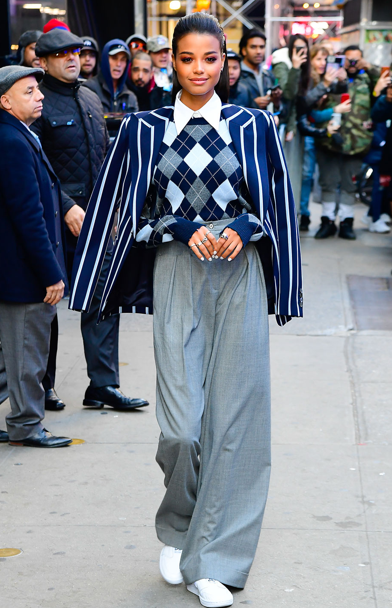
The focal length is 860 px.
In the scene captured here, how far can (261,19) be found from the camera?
26934mm

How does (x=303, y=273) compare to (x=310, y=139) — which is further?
(x=310, y=139)

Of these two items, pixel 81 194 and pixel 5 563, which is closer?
pixel 5 563

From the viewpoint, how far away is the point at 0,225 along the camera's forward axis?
4260mm

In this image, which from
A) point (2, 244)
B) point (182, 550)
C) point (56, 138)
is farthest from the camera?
point (56, 138)

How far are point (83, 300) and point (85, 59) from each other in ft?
18.3

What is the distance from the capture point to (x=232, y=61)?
8.61 meters

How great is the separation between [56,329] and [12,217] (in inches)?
40.1

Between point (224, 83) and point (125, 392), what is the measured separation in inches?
106

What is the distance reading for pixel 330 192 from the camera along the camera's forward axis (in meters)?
10.4

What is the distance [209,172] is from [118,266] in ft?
1.64

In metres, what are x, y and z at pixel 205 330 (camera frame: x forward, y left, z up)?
(2.98, -0.03, -0.09)

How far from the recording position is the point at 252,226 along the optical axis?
285 cm

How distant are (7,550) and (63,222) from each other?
2.06 metres

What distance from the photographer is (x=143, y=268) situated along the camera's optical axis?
10.4 feet

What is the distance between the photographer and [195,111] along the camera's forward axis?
291 cm

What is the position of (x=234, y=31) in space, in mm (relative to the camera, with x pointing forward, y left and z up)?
(27322, -1228, 8628)

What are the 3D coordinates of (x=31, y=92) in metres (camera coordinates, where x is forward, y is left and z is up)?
(4.32, 0.82, 1.06)

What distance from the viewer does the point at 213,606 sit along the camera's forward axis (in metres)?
2.91

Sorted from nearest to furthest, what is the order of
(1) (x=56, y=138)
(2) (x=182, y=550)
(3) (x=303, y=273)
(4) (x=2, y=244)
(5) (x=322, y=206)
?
(2) (x=182, y=550), (4) (x=2, y=244), (1) (x=56, y=138), (3) (x=303, y=273), (5) (x=322, y=206)

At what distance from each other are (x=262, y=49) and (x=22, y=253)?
609 centimetres

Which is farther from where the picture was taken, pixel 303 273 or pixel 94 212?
pixel 303 273

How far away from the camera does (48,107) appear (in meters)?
5.09
